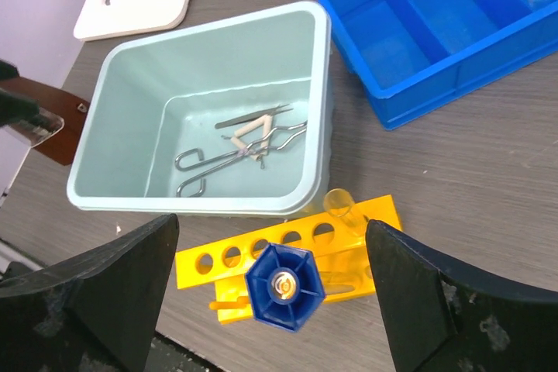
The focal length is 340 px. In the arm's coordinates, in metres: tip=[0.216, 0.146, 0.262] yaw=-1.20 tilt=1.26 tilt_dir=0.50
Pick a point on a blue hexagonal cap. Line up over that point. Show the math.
Blue hexagonal cap: at (282, 277)
Where the gripper would land: (353, 273)
Gap right in the picture ~ -0.022 m
Gap up in the picture ~ -0.016 m
Picture right, in the arm's axes = (cos(yaw), sin(yaw)) = (cos(-1.20), sin(-1.20)) = (0.362, -0.932)
Picture up, in the arm's axes = (-sin(yaw), cos(yaw)) = (0.932, 0.362)
Move = gap right * picture right + gap up * picture up = -0.022 * (0.362, -0.932) + (-0.016) * (0.932, 0.362) = (-0.023, 0.015) m
Target = tip + move = (0.216, 0.146) + (-0.023, 0.015) = (0.193, 0.161) m
Distance to move = sqrt((-0.023)**2 + 0.015**2) = 0.027 m
Already lined up (within 0.02 m)? 0.027 >= 0.02, so no
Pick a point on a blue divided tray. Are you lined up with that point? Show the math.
Blue divided tray: at (428, 49)
Where the gripper would land: (353, 273)
Gap right in the picture ~ 0.107 m
Gap up in the picture ~ 0.256 m
Picture right, in the arm's axes = (cos(yaw), sin(yaw)) = (cos(-1.20), sin(-1.20)) = (0.362, -0.932)
Picture up, in the arm's axes = (-sin(yaw), cos(yaw)) = (0.932, 0.362)
Move = gap right * picture right + gap up * picture up = 0.107 * (0.362, -0.932) + 0.256 * (0.932, 0.362) = (0.277, -0.007) m
Target = tip + move = (0.216, 0.146) + (0.277, -0.007) = (0.493, 0.139) m
Distance to move = sqrt(0.277**2 + (-0.007)**2) = 0.277 m
Lined up (within 0.02 m)? 0.277 >= 0.02, so no
